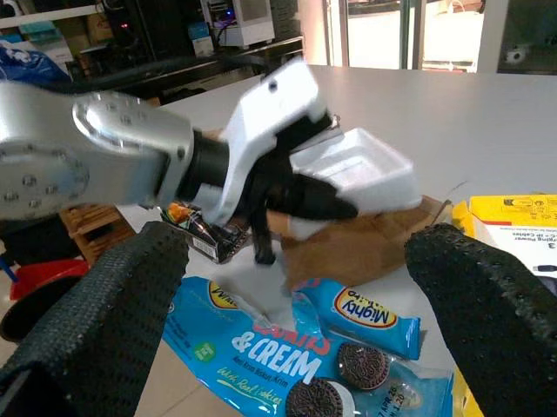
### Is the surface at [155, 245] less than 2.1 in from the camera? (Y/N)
N.

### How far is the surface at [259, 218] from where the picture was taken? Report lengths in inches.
Roughly 9.5 in.

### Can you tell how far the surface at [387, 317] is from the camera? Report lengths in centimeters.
Roughly 22.8 cm.

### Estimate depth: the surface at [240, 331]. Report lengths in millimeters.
Roughly 208 mm.

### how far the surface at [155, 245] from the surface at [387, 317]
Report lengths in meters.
Roughly 0.190 m.

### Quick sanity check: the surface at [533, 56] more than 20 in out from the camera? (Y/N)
Y.

